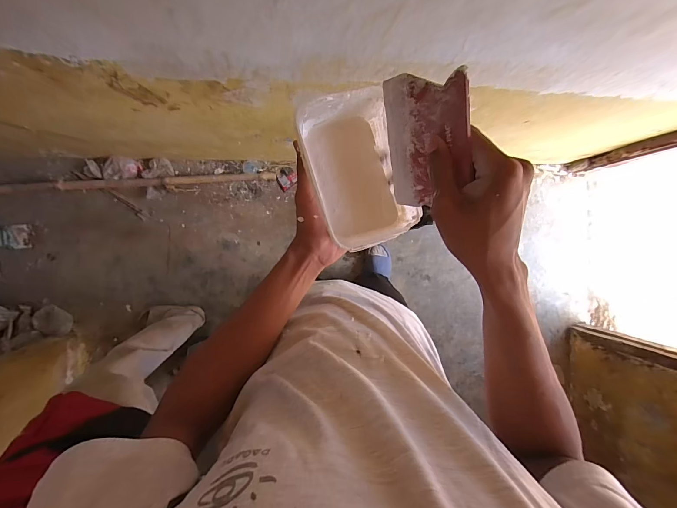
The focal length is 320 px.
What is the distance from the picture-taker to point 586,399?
1.480 meters

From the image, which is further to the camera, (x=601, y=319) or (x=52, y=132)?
(x=601, y=319)

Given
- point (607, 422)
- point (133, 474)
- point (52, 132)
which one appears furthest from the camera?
point (607, 422)

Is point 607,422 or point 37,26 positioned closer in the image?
point 37,26

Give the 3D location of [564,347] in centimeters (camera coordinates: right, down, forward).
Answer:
(109.3, 45.1, 156.0)

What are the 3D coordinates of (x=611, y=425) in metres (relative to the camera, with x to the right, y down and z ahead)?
(1.161, 0.726, 1.370)

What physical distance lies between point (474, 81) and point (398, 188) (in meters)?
0.584

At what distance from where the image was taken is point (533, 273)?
1599 mm

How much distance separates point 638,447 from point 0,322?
98.53 inches

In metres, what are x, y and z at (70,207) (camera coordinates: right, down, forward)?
(-1.058, -0.183, 1.273)

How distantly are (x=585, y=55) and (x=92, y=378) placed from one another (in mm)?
1202

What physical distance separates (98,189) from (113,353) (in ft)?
2.315

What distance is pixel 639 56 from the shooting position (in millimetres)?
662

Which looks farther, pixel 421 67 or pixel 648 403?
pixel 648 403

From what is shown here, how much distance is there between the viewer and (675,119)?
1037mm

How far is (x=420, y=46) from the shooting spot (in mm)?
614

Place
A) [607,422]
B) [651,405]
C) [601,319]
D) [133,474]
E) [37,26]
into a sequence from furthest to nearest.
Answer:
[601,319] > [607,422] > [651,405] > [37,26] > [133,474]

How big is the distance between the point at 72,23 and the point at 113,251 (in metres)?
0.967

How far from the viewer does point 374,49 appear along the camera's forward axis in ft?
2.038

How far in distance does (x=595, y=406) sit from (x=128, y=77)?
2.059 meters

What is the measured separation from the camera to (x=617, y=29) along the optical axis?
22.07 inches

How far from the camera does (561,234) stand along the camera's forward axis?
155.8 cm

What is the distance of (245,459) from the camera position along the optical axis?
223 mm
